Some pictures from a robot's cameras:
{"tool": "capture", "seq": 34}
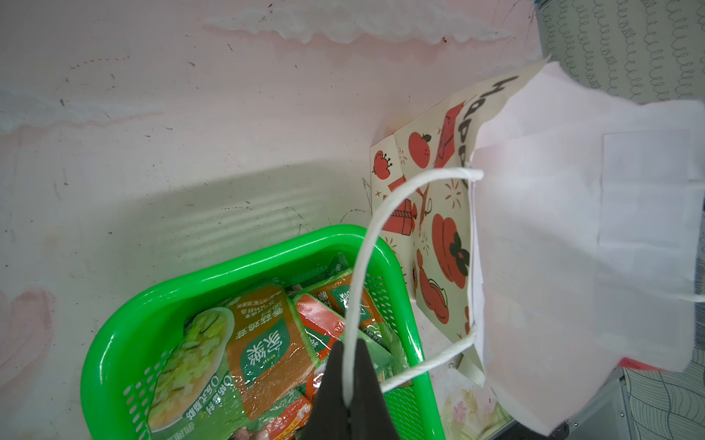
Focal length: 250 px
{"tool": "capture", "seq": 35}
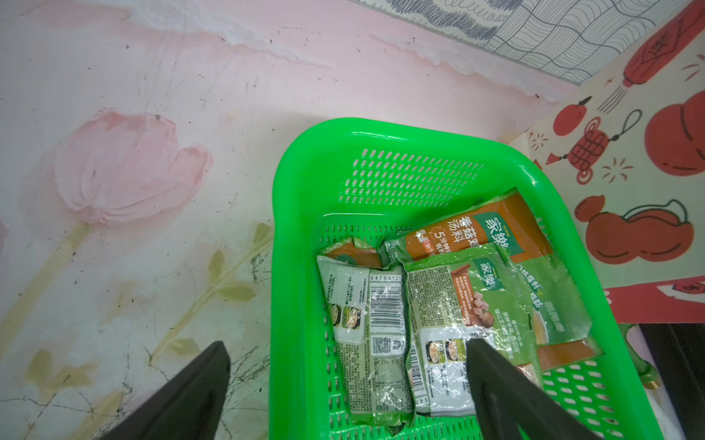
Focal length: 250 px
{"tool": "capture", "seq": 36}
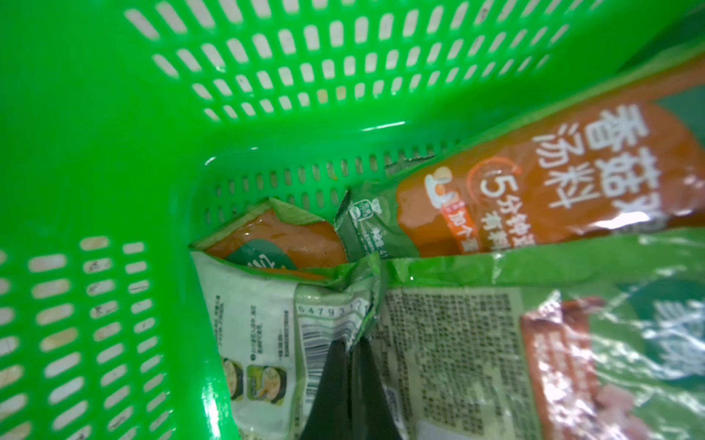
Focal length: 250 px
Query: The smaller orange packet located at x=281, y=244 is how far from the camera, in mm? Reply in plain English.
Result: It's about 110 mm away.
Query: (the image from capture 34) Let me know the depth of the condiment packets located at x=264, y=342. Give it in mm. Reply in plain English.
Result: 203 mm from the camera.
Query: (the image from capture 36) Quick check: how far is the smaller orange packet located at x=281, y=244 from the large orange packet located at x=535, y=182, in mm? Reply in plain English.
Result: About 94 mm apart.
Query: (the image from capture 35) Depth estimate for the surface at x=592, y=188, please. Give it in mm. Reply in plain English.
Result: It's roughly 232 mm from the lens.
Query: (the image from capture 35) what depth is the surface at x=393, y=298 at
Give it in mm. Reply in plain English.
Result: It's about 215 mm away.
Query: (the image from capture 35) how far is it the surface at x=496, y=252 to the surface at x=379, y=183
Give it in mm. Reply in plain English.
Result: approx 124 mm
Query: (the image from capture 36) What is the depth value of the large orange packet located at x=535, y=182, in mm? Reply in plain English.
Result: That's 71 mm.
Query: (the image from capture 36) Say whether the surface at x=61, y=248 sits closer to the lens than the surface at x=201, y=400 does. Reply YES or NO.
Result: YES
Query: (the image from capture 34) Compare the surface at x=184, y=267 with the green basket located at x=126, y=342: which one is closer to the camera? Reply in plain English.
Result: The nearer one is the green basket located at x=126, y=342.
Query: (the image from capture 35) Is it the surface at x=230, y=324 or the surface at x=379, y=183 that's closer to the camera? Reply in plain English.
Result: Closer: the surface at x=230, y=324
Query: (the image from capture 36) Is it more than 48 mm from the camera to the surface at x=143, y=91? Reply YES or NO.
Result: YES
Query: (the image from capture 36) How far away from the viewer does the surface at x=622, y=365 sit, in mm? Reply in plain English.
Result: Around 63 mm.
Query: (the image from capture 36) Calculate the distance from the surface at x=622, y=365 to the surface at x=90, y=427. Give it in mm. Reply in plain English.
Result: Somewhere around 154 mm.
